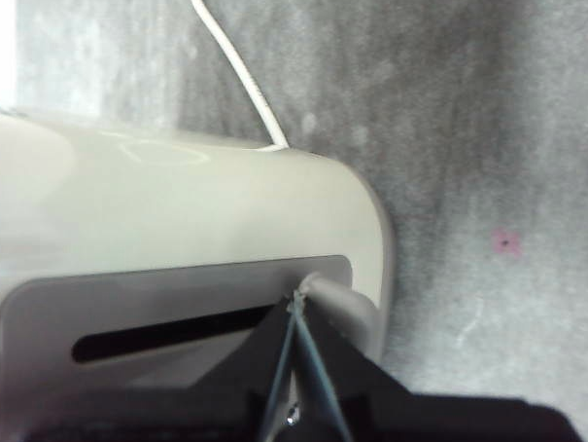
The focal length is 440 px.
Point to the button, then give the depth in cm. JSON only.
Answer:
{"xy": [337, 295], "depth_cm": 14.2}

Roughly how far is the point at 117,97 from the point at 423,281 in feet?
1.116

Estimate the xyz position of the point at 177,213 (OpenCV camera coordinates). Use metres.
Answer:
(-0.033, -0.002, 0.124)

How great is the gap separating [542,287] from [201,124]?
0.774ft

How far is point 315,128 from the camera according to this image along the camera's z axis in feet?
0.753

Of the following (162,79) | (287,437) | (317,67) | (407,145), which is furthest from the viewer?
(162,79)

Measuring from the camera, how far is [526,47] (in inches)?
6.03

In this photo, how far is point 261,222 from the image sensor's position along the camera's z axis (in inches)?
5.58

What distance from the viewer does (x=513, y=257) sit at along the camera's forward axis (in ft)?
0.521

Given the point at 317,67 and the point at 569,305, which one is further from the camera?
the point at 317,67

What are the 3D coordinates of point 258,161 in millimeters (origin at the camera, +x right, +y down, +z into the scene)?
(-13, -22, 159)

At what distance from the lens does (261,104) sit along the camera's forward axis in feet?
0.846

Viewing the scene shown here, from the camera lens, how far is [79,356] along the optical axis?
0.111m

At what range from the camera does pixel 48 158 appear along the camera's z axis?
11.3 centimetres

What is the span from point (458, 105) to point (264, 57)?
5.11 inches

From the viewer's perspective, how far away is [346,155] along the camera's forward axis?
0.702ft

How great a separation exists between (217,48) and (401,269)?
192mm
